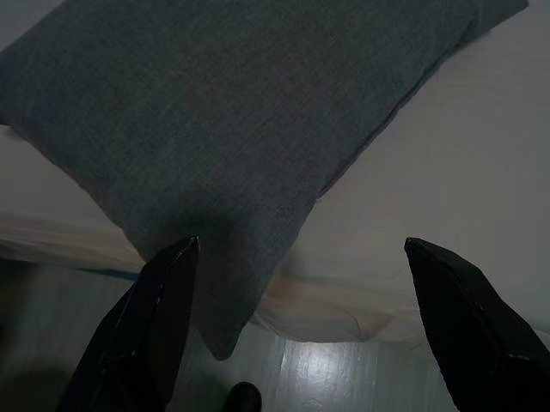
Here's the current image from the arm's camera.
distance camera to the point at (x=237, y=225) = 0.176 m
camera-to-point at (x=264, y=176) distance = 0.192 m
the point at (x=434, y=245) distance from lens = 0.102 m
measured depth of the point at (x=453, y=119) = 0.315 m
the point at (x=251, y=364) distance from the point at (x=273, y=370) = 0.043 m
